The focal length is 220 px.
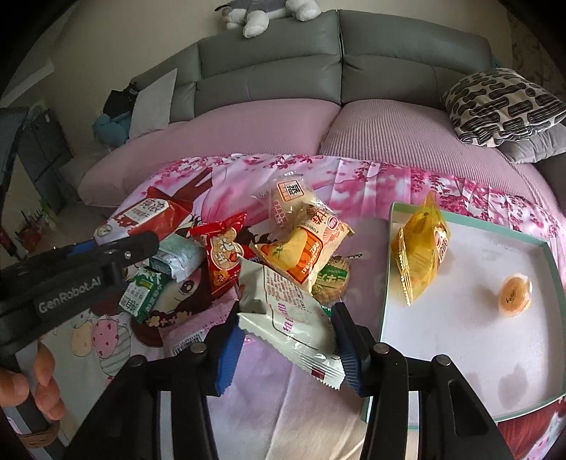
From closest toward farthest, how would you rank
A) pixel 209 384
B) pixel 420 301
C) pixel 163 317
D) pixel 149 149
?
pixel 209 384, pixel 420 301, pixel 163 317, pixel 149 149

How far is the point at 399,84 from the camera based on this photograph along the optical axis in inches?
23.57

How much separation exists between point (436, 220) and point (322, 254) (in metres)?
0.129

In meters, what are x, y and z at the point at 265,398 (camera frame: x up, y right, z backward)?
(-0.128, -0.018, -0.155)

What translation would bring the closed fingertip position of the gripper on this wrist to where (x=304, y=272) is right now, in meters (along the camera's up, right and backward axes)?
(0.017, 0.013, -0.047)

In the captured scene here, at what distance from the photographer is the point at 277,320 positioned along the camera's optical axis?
0.098 m

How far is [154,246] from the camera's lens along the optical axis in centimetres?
13.2

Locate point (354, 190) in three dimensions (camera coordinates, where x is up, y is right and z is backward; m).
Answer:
(0.087, 0.100, -0.302)

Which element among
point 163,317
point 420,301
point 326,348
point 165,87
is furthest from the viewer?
point 165,87

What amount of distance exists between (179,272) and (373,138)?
18.34 inches

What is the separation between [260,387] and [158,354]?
0.121 metres

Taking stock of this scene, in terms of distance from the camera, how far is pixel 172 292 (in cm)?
24.1

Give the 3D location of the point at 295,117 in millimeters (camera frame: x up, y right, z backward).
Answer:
(420, 25, -601)

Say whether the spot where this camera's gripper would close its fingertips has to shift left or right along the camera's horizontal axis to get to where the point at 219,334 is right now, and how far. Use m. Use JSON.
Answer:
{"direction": "left", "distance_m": 0.030}

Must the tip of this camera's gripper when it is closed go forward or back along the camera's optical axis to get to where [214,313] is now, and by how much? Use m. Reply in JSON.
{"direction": "forward", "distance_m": 0.050}

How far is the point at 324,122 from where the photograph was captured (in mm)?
615

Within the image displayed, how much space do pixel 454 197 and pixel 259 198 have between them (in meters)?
0.315

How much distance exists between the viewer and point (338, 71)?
694 mm

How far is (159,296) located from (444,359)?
0.953 ft

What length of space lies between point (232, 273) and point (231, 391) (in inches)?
4.77

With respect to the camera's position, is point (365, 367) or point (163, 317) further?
point (163, 317)

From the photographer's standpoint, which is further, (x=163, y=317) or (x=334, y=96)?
(x=334, y=96)

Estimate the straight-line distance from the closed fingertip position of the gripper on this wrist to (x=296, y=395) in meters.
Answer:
0.091

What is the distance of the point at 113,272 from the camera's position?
7.5cm

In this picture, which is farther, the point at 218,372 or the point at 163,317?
the point at 163,317

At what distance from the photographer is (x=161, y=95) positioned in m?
0.890

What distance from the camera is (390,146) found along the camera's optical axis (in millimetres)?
389
